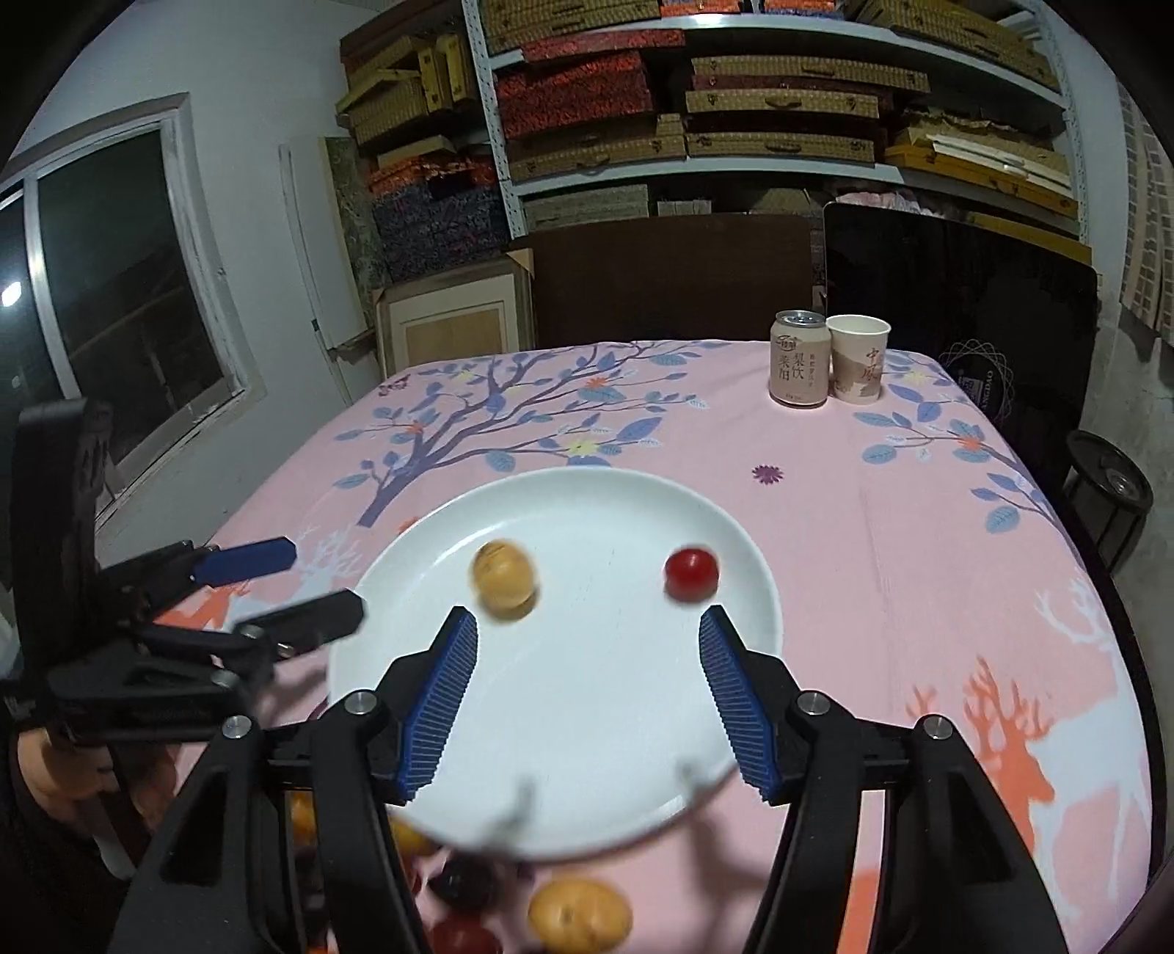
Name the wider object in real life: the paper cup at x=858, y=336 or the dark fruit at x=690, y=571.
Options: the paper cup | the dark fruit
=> the paper cup
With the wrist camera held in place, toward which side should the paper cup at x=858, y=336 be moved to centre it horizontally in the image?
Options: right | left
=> left
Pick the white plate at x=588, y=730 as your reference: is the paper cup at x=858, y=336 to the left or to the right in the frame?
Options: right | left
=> right
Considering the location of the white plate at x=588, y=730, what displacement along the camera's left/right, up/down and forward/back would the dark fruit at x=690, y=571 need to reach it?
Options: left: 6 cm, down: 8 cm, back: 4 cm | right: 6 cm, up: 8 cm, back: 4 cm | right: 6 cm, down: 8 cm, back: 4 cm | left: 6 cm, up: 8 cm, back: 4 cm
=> left: 6 cm, down: 8 cm, back: 4 cm
